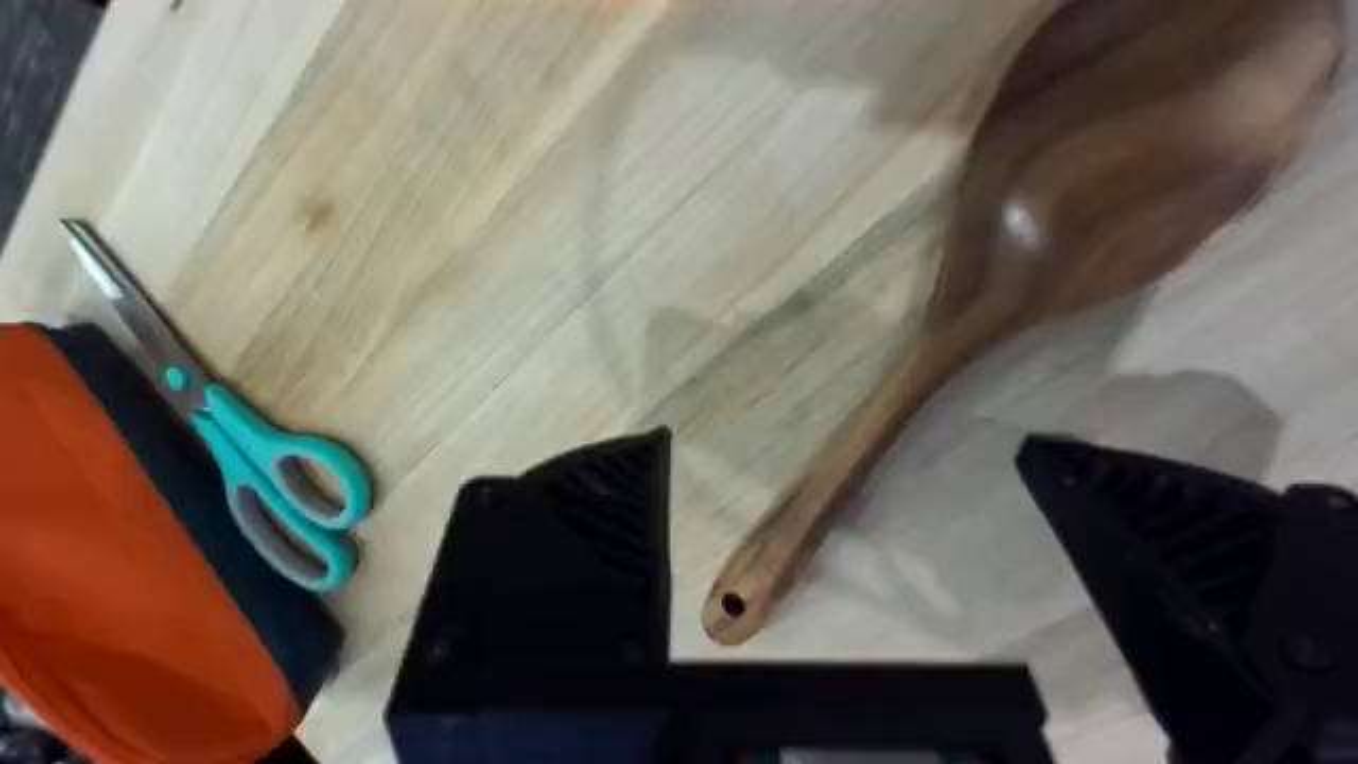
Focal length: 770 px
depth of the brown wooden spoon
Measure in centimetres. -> 18.9cm.
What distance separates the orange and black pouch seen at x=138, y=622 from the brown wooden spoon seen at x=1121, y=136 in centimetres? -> 41.0cm.
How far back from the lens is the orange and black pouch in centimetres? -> 33.9cm.
